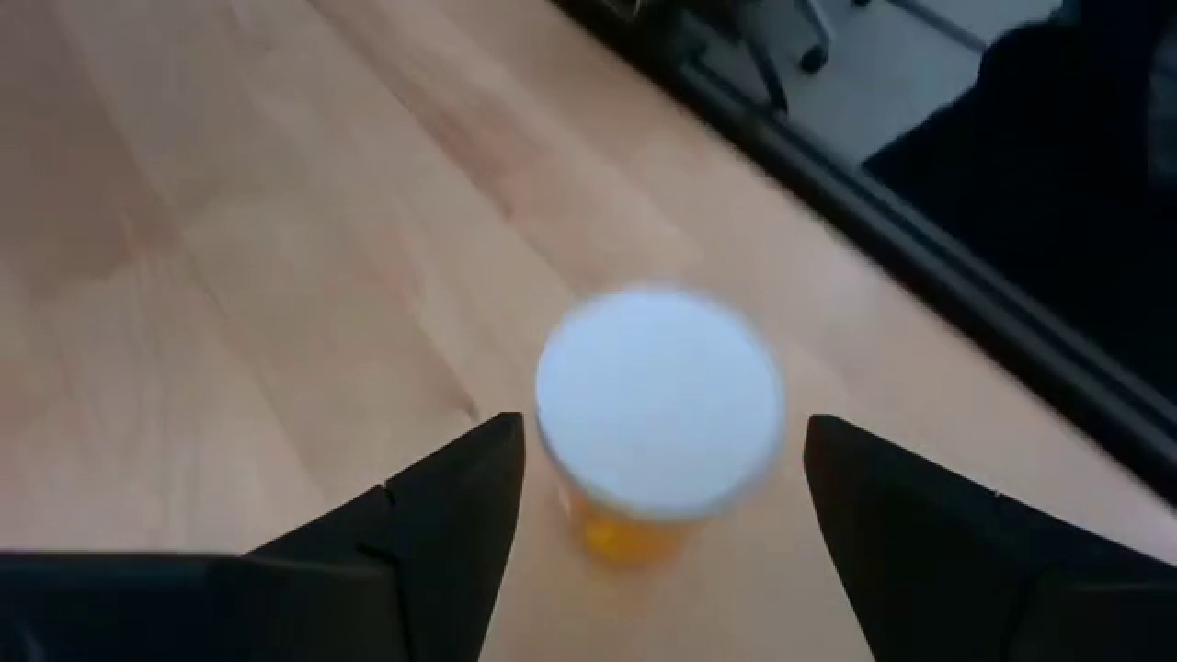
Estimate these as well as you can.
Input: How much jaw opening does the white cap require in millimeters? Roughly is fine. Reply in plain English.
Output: A gripper closing on the white cap needs an opening of about 43 mm.
